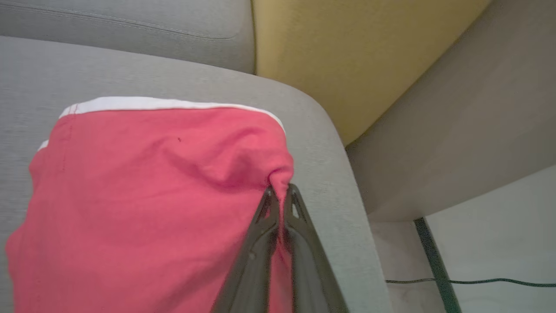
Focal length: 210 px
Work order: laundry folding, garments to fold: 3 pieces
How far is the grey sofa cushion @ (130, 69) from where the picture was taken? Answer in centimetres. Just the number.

24.5

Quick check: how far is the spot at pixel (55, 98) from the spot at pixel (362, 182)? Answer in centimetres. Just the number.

61.4

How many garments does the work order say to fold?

3 pieces

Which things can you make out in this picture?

A sofa, a cushion, a garment, gripper jaws and a cable

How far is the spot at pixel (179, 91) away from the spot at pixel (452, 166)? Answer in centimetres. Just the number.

46.5

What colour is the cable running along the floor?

Dark, almost black

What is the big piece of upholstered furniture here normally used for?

It is normally used for sitting or lounging on.

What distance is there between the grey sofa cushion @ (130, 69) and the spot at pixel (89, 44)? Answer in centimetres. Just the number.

15.2

